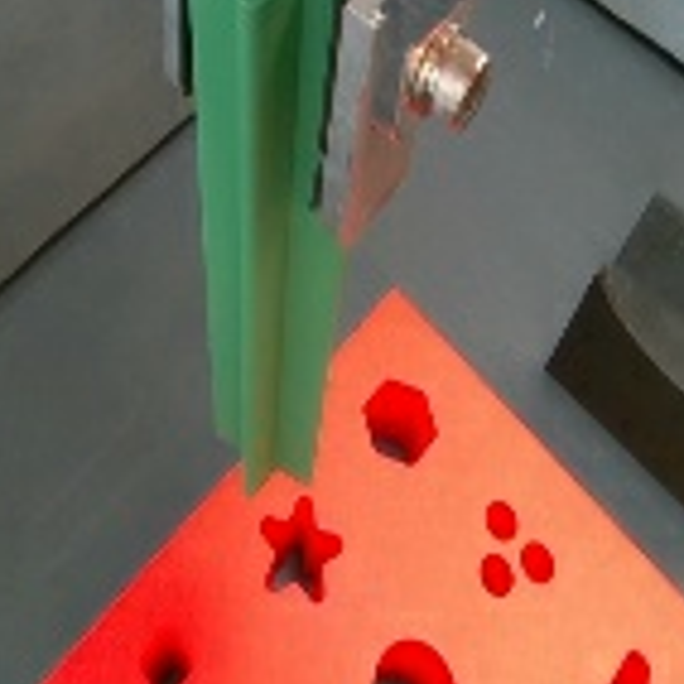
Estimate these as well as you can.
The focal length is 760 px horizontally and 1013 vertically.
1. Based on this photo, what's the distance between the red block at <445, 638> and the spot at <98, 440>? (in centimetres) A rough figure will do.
About 19 cm.
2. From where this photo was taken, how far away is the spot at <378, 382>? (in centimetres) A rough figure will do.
About 39 cm.
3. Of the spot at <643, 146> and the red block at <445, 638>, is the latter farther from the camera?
No.
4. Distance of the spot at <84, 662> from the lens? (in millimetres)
About 312 mm.
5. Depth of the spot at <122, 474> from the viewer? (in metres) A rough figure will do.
About 0.40 m.
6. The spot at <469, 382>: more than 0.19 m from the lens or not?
Yes.
